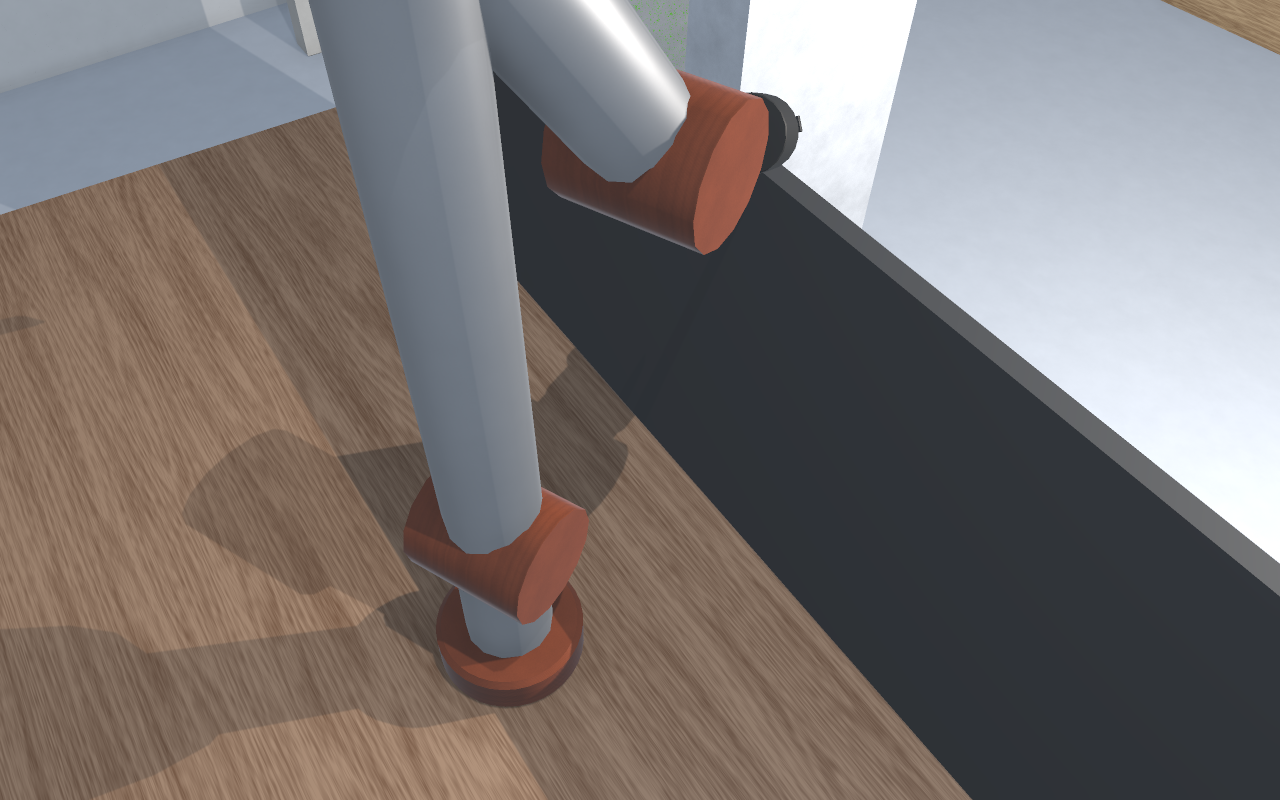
Which is the more faraway one, the spot at pixel (x=640, y=666) or the spot at pixel (x=641, y=6)?
The spot at pixel (x=641, y=6)
Now determine: the spot at pixel (x=1025, y=350) or the spot at pixel (x=902, y=348), which is farther from the camera?
The spot at pixel (x=1025, y=350)
Say which is more distant from the camera: the spot at pixel (x=545, y=651) or the spot at pixel (x=716, y=419).
The spot at pixel (x=716, y=419)
What's the camera depth reading for the spot at pixel (x=561, y=596)?
29.8 inches
Find the distance between the spot at pixel (x=545, y=651) and the spot at pixel (x=641, y=6).
80.8 inches
I need the actual distance from the spot at pixel (x=902, y=348) to the spot at pixel (x=716, y=419), not the on-screen one.
13.5 inches
